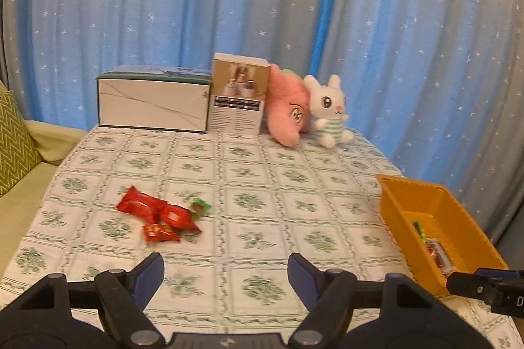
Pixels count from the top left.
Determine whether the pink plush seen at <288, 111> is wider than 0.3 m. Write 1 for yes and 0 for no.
0
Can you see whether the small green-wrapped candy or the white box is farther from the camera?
The white box
